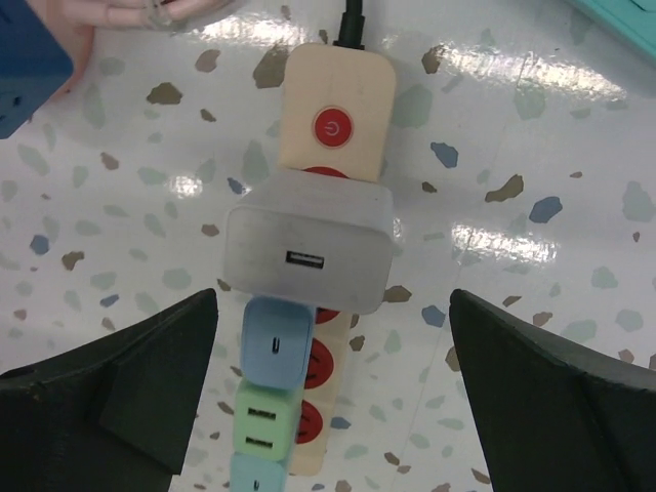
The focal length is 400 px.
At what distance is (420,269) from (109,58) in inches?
7.54

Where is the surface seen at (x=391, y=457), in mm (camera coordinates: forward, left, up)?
(281, -39, -144)

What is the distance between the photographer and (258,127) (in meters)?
0.20

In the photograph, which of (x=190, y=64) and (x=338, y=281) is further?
(x=190, y=64)

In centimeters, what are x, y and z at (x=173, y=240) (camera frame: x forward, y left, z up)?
(23.5, 9.5, 0.7)

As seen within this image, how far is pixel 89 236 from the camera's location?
0.24m

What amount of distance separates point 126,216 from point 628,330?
0.946ft

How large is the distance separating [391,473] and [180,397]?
0.737ft

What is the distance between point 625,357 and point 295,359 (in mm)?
189

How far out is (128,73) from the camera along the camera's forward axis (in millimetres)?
199

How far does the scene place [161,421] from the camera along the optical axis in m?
0.10

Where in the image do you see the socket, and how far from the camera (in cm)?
(338, 118), 16.5 cm

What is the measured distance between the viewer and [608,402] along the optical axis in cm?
6.5

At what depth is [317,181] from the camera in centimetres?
15.9

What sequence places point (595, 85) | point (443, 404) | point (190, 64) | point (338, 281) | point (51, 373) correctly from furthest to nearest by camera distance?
point (443, 404) > point (190, 64) > point (595, 85) > point (338, 281) > point (51, 373)

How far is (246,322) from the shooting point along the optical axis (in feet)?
0.51

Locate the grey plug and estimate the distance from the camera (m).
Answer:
[313,256], 0.127 m

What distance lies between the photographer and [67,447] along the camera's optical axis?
0.07 metres

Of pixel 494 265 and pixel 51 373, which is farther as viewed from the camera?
pixel 494 265
